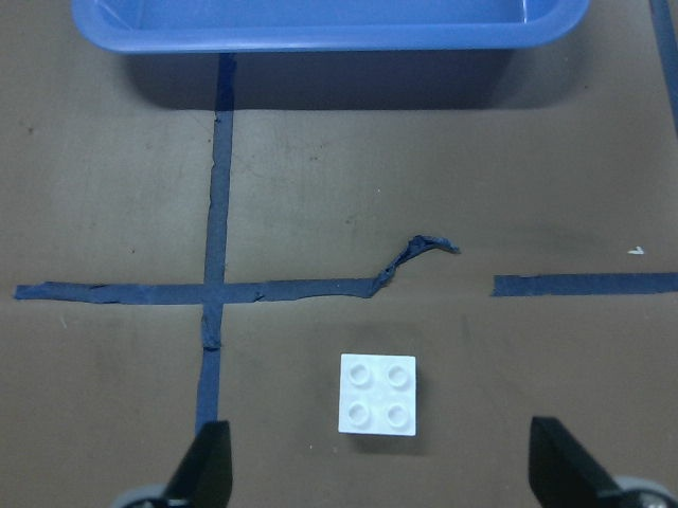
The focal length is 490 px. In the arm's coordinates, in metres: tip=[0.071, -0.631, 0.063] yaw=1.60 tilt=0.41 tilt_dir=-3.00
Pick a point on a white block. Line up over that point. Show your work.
White block: at (377, 385)
Spot straight below the gripper: (376, 429)
Error right in the image ≈ 0.001 m
Error up in the image ≈ 0.017 m
Image right, in the arm's axes = (cos(yaw), sin(yaw)) = (cos(1.60), sin(1.60)) = (-0.029, 1.000)
Image up, in the arm's axes = (-sin(yaw), cos(yaw)) = (-1.000, -0.029)
Move = error right * image right + error up * image up = 0.001 * (-0.029, 1.000) + 0.017 * (-1.000, -0.029) = (-0.017, 0.001) m
Goal = tip + move = (0.071, -0.631) + (-0.017, 0.001) = (0.054, -0.630) m
Distance to move = sqrt((-0.017)^2 + 0.001^2) = 0.017 m
Lined up already (within 0.02 m)? 0.017 < 0.02, so yes
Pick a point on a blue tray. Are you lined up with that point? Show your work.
Blue tray: at (119, 25)
Spot straight below the gripper: (376, 429)
Error right in the image ≈ -0.132 m
Error up in the image ≈ 0.207 m
Image right, in the arm's axes = (cos(yaw), sin(yaw)) = (cos(1.60), sin(1.60)) = (-0.029, 1.000)
Image up, in the arm's axes = (-sin(yaw), cos(yaw)) = (-1.000, -0.029)
Move = error right * image right + error up * image up = -0.132 * (-0.029, 1.000) + 0.207 * (-1.000, -0.029) = (-0.203, -0.138) m
Goal = tip + move = (0.071, -0.631) + (-0.203, -0.138) = (-0.132, -0.769) m
Distance to move = sqrt((-0.203)^2 + (-0.138)^2) = 0.245 m
Lined up (within 0.02 m)? 0.245 >= 0.02, so no
